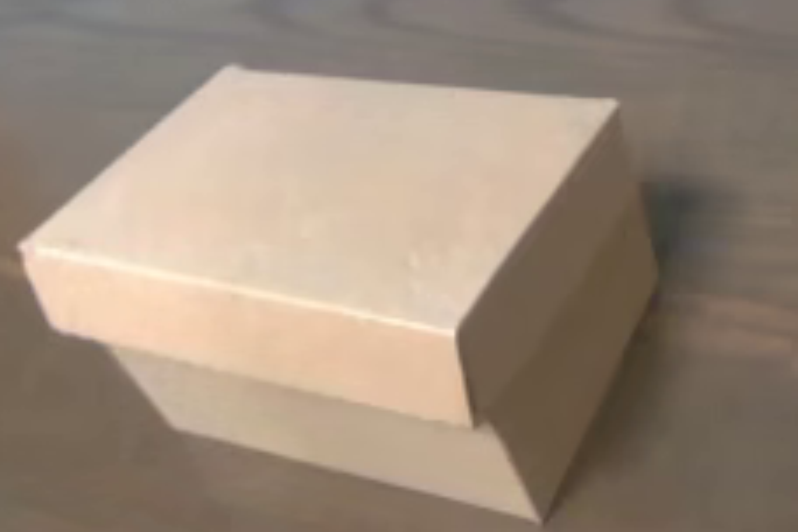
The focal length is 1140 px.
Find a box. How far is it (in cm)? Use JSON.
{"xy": [351, 257], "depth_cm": 38.7}
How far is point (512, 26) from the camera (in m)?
0.66
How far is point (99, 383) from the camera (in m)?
0.55
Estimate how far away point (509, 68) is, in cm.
63.2
